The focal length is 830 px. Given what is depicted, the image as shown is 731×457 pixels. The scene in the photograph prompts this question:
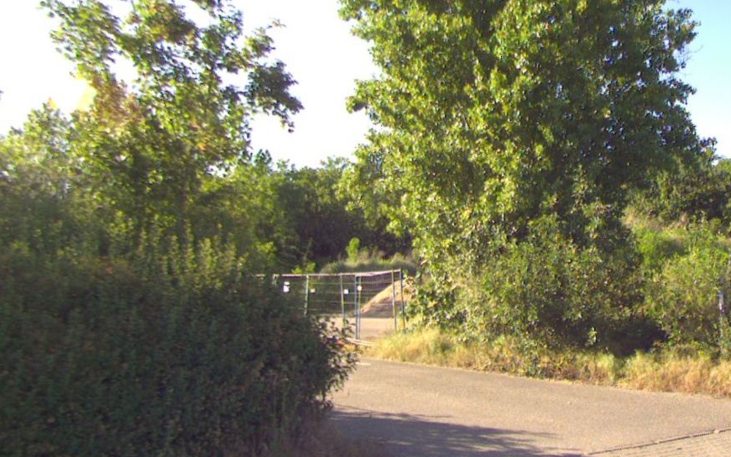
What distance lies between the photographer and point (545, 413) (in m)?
9.70

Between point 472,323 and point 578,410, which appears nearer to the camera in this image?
point 578,410

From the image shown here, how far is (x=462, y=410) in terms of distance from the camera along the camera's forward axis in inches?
394

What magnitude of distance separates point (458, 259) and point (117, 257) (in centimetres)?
1128

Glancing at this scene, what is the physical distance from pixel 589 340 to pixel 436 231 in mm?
5092

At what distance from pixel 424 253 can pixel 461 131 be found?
141 inches

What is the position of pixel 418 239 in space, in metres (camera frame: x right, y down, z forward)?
(1.28, 0.26, 19.57)

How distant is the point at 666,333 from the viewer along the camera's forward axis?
14.9 meters

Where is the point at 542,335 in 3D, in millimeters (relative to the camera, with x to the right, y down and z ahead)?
(3235, 1870, 14828)

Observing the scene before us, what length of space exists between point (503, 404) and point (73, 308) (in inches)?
247

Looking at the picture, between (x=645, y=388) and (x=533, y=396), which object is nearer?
(x=533, y=396)

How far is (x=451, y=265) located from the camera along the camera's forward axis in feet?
59.4

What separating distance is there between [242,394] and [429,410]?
4521mm

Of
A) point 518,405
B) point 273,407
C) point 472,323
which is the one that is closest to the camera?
point 273,407

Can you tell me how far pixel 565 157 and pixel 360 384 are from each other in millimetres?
6435

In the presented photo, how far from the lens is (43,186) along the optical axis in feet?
22.3

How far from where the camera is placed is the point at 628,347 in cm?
1433

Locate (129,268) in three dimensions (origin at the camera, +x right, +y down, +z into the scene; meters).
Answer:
(-1.60, 0.27, 5.90)

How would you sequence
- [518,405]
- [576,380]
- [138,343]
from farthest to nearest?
[576,380]
[518,405]
[138,343]

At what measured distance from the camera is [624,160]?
16.2m

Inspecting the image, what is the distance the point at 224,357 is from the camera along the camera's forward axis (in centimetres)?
586

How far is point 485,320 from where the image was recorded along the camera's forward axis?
15883 millimetres
